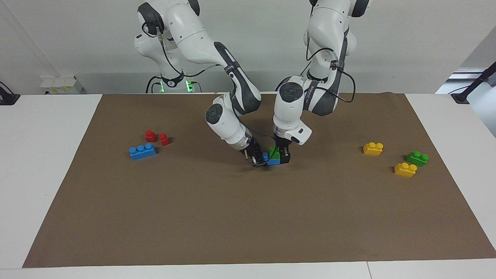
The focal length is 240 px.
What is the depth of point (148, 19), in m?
0.775
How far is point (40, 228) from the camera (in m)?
0.831
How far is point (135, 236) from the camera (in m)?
0.825
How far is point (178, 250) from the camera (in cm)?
80.2
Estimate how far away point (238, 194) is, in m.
0.922
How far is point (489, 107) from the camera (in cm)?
240.6
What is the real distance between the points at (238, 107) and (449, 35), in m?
1.891
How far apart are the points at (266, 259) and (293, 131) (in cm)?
43.3
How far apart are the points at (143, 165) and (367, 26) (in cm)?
167.4
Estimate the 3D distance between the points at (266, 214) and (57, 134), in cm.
98.7
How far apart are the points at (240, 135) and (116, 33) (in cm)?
136.8
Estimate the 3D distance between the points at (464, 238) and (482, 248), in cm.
5.7
